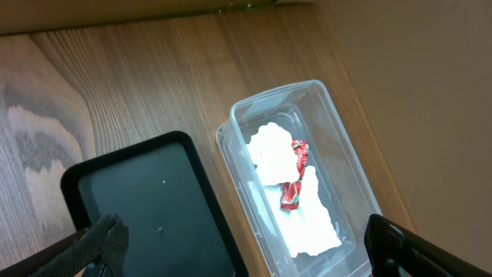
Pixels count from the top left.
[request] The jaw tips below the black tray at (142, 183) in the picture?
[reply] yes
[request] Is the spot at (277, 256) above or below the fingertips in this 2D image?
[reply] below
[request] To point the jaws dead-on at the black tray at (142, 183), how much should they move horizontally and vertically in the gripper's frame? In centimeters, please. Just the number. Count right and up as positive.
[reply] (-16.5, -16.5)
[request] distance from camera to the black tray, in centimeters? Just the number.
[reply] 39.4
